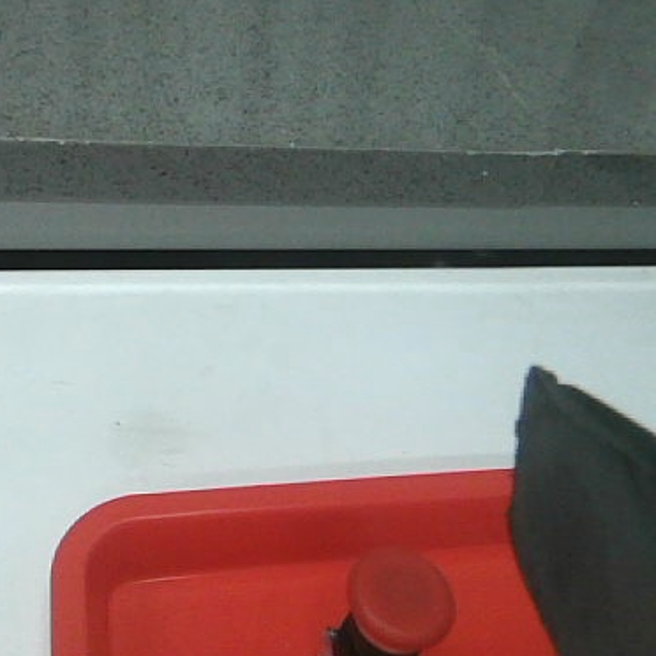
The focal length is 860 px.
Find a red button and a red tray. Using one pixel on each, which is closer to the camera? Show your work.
Red button: pixel (402, 607), depth ~ 30.3 cm
Red tray: pixel (194, 598), depth ~ 37.8 cm
Compare the depths: 30.3 < 37.8
Closer: red button
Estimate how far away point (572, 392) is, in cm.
9.9
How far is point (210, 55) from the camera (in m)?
0.584
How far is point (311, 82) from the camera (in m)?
0.571
